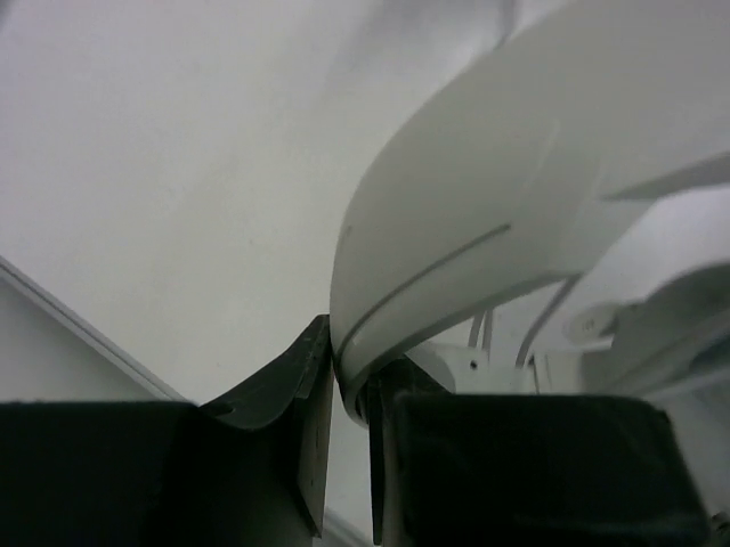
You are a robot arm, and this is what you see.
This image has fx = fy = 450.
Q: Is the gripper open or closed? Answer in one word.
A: Closed
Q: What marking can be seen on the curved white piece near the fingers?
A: It has a thin, dark curved line running along it.
Q: Checking: how far is the point near <492, 205> from my camera right now?
A: roughly 85 mm
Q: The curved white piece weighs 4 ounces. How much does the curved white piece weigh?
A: 4 ounces
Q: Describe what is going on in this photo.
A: Black fingers at the bottom of the view are against the end of a smooth, curved white piece. Behind it is a plain pale surface with a straight edge at the lower left. More pale and grey shapes, some of them blurry, are on the right.
